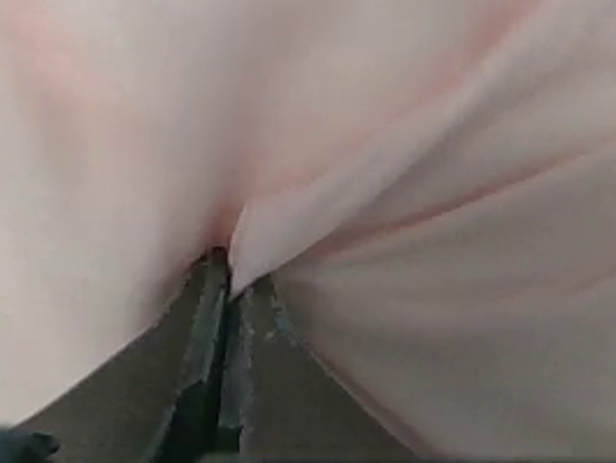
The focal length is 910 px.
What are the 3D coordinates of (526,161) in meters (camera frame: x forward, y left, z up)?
(0.162, -0.039, 0.012)

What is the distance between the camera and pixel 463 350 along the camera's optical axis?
0.542 ft

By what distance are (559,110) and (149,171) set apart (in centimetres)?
7.3

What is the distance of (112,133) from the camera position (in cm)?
15.8

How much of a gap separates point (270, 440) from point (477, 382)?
9.2cm

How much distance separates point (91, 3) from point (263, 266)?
55 mm

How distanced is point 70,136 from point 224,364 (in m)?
0.073

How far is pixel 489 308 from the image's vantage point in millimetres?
166

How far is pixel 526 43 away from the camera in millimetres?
156

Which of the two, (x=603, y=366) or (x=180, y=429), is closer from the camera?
(x=180, y=429)

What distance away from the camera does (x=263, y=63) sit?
0.158m

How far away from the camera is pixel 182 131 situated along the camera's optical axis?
6.18 inches

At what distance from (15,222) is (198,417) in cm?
8.8

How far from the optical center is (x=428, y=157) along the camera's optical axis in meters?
0.158

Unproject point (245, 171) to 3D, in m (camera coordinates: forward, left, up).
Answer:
(0.161, 0.011, 0.011)

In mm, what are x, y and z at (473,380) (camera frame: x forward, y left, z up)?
(165, -29, -26)

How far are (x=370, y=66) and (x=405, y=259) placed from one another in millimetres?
35

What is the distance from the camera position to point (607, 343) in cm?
16.6

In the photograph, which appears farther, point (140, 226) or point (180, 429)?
point (140, 226)

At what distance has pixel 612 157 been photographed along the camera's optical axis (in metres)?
0.161
